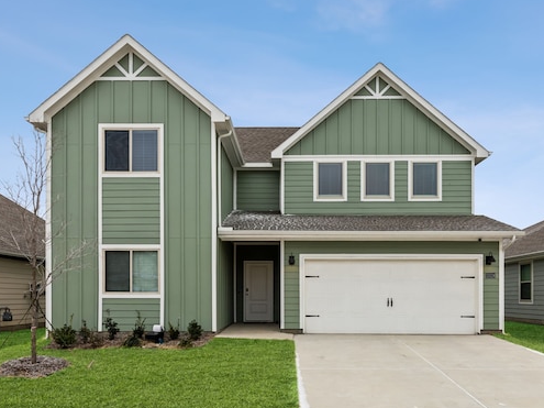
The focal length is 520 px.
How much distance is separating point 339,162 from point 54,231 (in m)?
7.77

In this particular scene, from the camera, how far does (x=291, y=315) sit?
1363 centimetres

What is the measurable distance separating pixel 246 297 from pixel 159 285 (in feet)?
14.1

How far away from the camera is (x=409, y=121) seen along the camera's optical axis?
14816mm

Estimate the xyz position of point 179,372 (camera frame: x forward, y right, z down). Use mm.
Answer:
(8460, -1506, 2747)

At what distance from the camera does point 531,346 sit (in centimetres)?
1139

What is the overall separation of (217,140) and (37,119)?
174 inches

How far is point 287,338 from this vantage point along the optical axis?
41.4 feet

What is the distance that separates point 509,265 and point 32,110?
18.0 m

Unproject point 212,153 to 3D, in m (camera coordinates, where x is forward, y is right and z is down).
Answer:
(12.77, -1.46, -1.24)

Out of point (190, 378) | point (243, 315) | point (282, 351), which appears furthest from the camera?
point (243, 315)

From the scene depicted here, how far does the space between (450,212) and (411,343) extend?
440 cm

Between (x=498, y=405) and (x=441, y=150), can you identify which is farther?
(x=441, y=150)

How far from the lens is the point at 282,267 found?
13.7 meters

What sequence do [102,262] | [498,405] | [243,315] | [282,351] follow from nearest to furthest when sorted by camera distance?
[498,405] → [282,351] → [102,262] → [243,315]

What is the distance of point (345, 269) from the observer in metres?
13.7

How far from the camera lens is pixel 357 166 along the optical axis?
14742mm

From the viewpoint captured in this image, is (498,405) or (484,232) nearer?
(498,405)

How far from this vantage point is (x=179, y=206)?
41.9ft

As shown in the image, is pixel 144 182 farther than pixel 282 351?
Yes

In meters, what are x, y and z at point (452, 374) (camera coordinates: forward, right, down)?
(8.50, 2.99, 2.83)

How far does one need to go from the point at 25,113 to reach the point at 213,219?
547cm

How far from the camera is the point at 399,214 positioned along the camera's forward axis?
1461 centimetres
